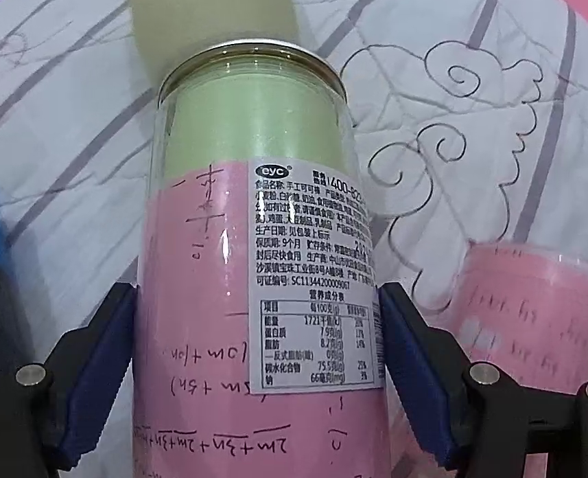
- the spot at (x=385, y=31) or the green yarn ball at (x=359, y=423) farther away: no green yarn ball visible
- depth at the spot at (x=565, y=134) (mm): 184
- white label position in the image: (x=257, y=312)
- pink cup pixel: (x=545, y=312)
